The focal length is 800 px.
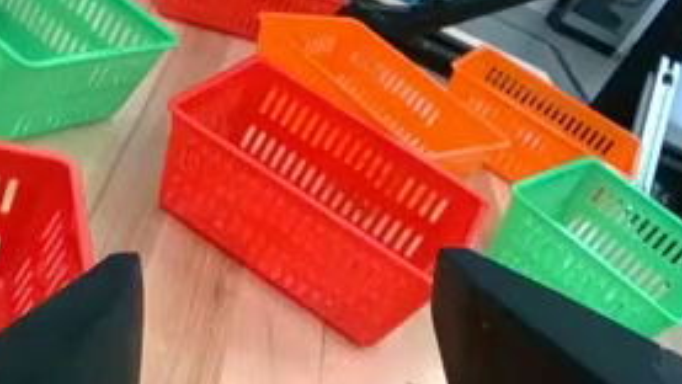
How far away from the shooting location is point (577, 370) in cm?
7.5

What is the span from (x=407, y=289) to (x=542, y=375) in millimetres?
284

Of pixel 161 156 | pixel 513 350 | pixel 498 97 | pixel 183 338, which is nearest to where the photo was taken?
pixel 513 350

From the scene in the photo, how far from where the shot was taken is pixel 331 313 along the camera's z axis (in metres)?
0.38

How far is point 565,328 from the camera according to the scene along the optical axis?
3.28 inches

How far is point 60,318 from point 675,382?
2.24 inches

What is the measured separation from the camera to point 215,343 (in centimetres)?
33.7

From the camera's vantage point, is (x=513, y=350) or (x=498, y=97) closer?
(x=513, y=350)

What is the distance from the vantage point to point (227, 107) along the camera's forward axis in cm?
43.7

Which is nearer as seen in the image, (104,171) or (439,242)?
(104,171)

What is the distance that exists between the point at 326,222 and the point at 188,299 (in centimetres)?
7.0

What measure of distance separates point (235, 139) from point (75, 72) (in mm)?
123

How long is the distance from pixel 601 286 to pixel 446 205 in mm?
96

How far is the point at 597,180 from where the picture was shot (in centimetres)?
58.8

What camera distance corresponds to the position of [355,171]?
45.0cm

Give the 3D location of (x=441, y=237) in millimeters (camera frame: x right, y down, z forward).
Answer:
(52, 24, 443)

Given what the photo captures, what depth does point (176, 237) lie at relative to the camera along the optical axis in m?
0.38

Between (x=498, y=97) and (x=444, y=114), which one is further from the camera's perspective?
(x=498, y=97)

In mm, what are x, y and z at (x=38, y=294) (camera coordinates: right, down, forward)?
(-106, 36, 269)

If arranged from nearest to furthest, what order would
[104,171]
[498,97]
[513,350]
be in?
[513,350]
[104,171]
[498,97]

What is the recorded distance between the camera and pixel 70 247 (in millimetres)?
262

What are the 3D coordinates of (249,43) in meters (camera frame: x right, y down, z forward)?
(-0.072, -0.116, 0.615)

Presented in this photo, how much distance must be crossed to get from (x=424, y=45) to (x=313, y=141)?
14.05 inches
